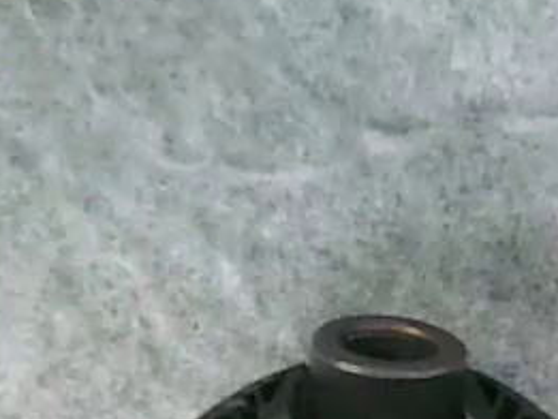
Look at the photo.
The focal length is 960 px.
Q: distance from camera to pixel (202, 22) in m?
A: 0.129
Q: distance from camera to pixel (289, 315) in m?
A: 0.130
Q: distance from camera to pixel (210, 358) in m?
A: 0.132
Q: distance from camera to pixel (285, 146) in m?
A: 0.129
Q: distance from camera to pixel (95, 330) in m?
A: 0.133
